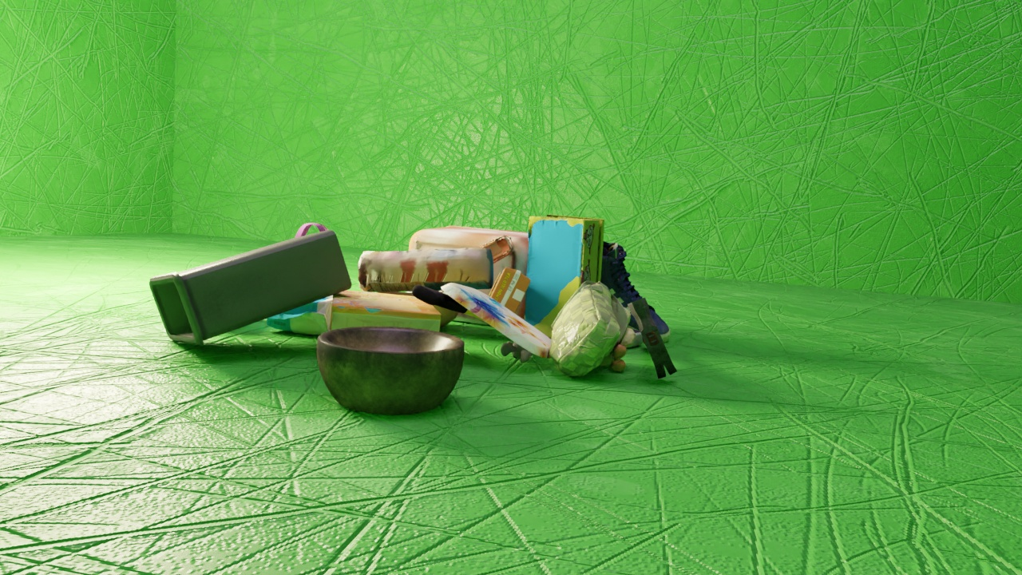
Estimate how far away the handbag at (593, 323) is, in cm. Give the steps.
Opposite edges: (613, 296), (560, 370)
Actual size ≈ 13.2 cm
Size in pixels = √((613 − 560)² + (370 − 296)²) = 91 px
Focal length ≈ 730 px
Distance from the camera = focal length × actual size ÷ size in pixels = 730 × 13.2 ÷ 91 = 105.9 cm
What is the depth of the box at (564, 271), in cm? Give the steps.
Opposite edges: (555, 216), (548, 336)
Actual size ≈ 21.6 cm
Size in pixels = √((555 − 548)² + (336 − 216)²) = 120 px
Distance from the camera = focal length × actual size ÷ size in pixels = 730 × 21.6 ÷ 120 = 131.4 cm
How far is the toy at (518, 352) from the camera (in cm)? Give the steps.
Opposite edges: (501, 346), (531, 356)
Actual size ≈ 4.7 cm
Size in pixels = √((531 − 501)² + (356 − 346)²) = 32 px
Distance from the camera = focal length × actual size ÷ size in pixels = 730 × 4.7 ÷ 32 = 107.2 cm
